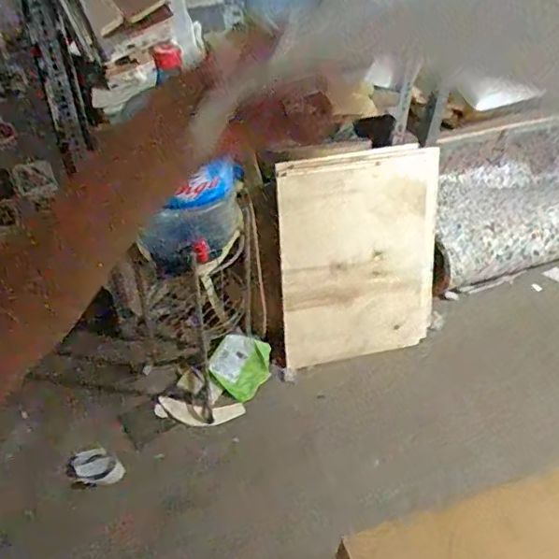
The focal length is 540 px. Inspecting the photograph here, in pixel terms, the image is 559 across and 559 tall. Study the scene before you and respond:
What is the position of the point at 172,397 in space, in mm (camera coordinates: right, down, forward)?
(-355, 392, 1804)

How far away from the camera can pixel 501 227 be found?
7.233 feet

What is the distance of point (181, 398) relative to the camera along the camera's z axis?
1795 millimetres

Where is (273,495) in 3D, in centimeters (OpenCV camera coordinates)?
(-1.9, 67.7, 170.2)

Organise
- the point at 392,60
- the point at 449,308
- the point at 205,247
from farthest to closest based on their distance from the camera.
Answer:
the point at 449,308 → the point at 392,60 → the point at 205,247

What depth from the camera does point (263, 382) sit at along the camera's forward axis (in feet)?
5.985

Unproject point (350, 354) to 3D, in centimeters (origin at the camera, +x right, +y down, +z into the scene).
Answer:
(24.8, 26.5, 191.3)

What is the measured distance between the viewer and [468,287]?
2.201 meters

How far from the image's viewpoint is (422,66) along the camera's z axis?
1.659 metres

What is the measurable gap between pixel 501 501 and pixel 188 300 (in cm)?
114.6

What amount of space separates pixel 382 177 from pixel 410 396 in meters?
0.728

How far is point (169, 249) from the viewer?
136.7 centimetres

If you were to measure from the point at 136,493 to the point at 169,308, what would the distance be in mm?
584

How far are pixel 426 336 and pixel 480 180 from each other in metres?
1.046

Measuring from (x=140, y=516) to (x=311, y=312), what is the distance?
2.699ft

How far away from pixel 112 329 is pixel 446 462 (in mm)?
1187

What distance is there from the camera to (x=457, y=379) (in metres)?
1.828

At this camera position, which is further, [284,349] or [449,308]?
[449,308]

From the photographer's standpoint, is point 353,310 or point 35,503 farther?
point 353,310

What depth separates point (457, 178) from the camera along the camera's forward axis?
244.0cm

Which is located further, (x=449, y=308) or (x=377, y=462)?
(x=449, y=308)

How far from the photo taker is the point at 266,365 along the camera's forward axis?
1.833 meters

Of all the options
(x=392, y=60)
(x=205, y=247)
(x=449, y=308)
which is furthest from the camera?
(x=449, y=308)
